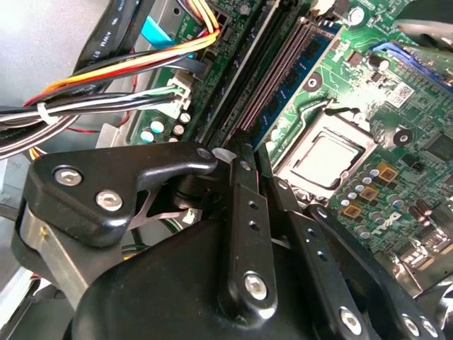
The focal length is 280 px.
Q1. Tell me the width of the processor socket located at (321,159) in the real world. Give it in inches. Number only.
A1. 2.1

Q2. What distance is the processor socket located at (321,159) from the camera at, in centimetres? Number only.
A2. 18.4

